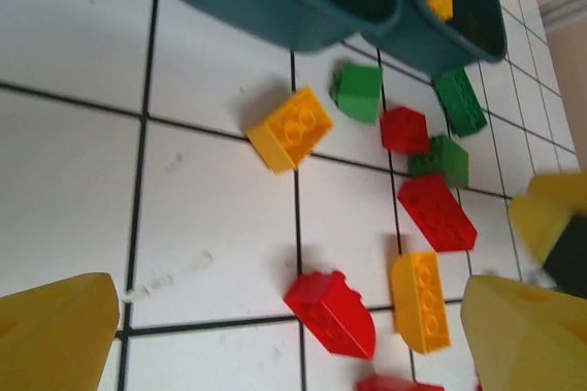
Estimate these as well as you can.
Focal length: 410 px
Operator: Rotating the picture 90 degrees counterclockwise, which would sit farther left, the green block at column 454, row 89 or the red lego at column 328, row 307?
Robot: the green block
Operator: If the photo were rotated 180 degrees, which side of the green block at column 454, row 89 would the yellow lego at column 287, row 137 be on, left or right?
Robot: right
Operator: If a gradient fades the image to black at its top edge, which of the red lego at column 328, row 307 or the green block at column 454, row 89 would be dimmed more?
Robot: the green block
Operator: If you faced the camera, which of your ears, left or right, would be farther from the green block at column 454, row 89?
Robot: right
